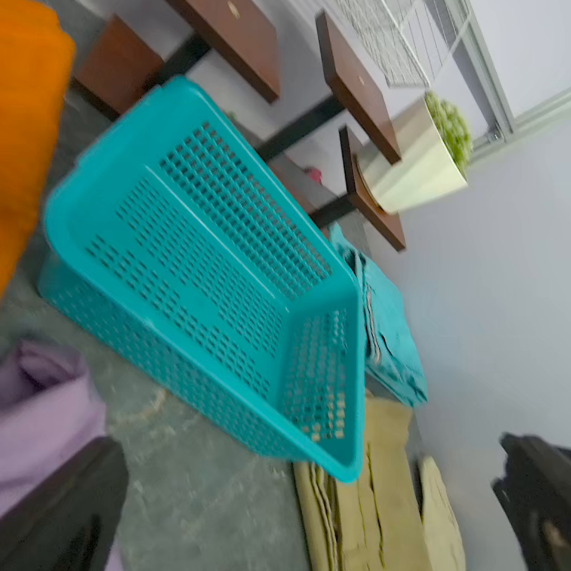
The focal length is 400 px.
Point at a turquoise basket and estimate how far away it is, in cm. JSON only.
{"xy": [202, 275], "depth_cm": 48.6}
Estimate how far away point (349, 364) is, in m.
0.47
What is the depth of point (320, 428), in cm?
42.9
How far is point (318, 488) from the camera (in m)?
0.46
